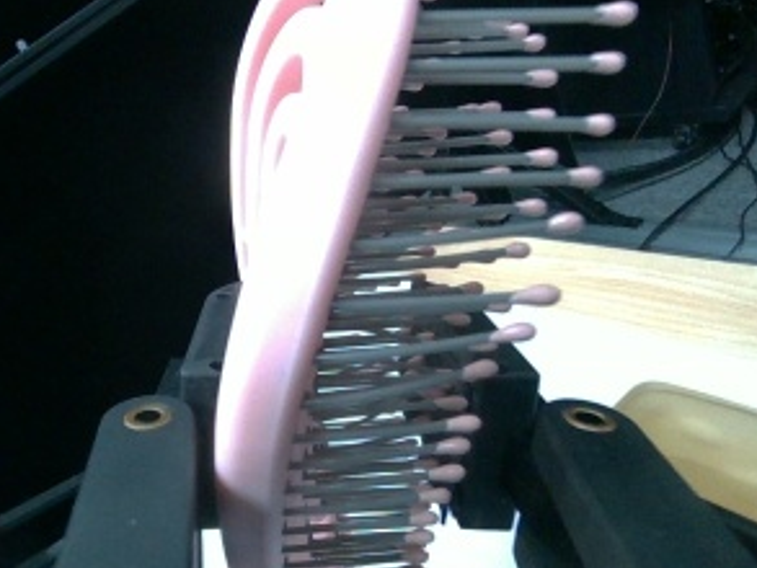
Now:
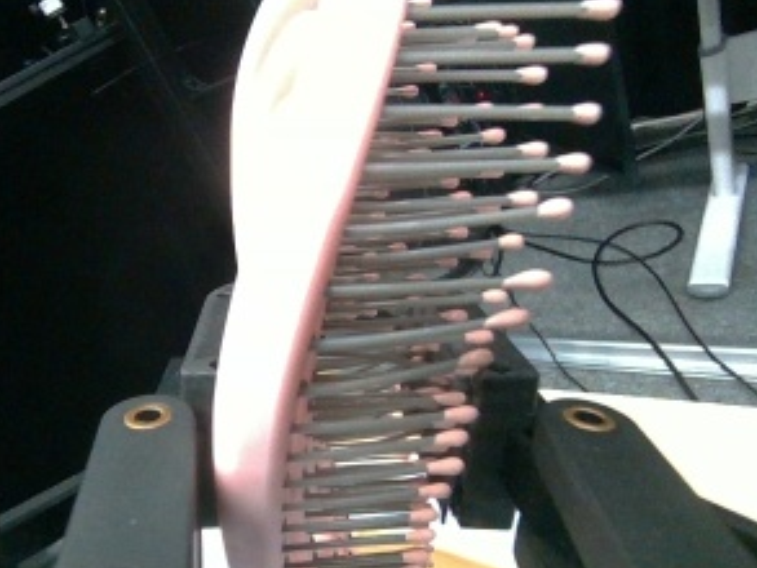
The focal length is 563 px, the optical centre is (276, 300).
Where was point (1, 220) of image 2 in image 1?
[199, 77]
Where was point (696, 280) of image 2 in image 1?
out of view
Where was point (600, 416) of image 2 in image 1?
on the gripper
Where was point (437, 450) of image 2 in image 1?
moved
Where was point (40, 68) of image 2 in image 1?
out of view
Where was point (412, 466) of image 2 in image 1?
moved
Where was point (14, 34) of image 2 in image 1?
out of view
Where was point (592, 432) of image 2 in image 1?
on the gripper
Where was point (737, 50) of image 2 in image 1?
out of view
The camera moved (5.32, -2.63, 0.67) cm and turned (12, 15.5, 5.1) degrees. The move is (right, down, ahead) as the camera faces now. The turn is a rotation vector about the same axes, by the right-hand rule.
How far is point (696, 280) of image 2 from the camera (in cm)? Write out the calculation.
In image 1: out of view, so can't triangulate
Estimated depth ≈ 115.9 cm
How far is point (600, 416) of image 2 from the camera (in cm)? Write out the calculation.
In image 1: it moves with the camera, so can't triangulate
Estimated depth ≈ 7.5 cm
